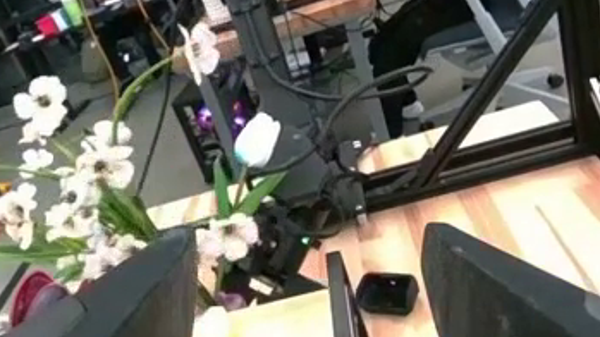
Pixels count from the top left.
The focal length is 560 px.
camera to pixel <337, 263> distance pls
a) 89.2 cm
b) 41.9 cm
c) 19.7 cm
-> b
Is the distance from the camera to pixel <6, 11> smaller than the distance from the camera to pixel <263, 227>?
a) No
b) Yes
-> a
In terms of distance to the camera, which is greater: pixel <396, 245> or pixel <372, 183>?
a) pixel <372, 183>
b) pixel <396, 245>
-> a
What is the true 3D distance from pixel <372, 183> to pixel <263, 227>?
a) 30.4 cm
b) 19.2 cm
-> a
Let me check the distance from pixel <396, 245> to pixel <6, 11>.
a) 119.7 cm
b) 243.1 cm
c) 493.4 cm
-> c
